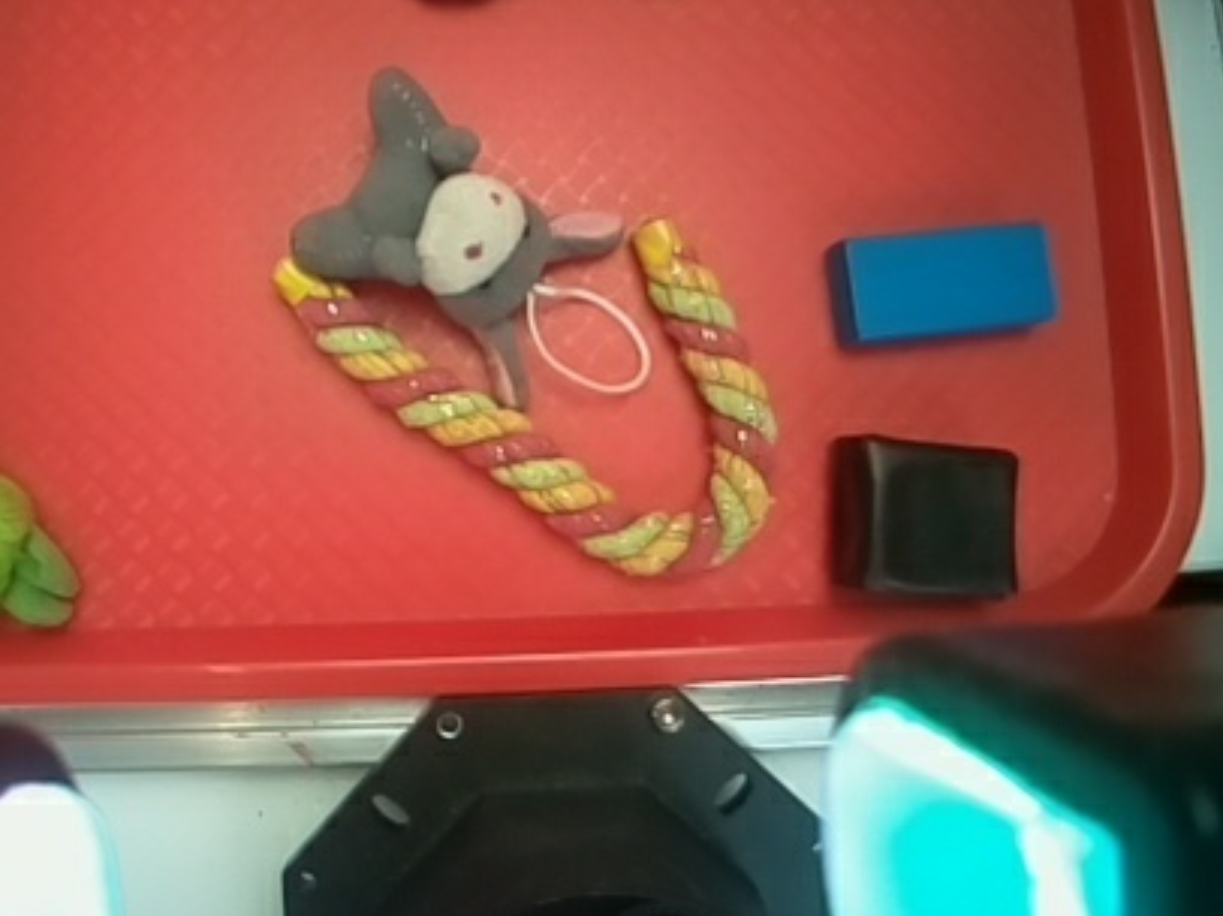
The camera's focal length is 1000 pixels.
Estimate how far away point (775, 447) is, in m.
0.314
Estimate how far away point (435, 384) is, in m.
0.304
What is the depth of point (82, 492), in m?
0.306
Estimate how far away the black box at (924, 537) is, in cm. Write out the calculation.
Real size ≈ 4.5 cm
Edge pixels: (924, 444), (924, 595)
Apparent size = 595 - 444 = 151 px
Depth = focal length * real size / apparent size = 1000 * 4.5 / 151 = 29.8 cm
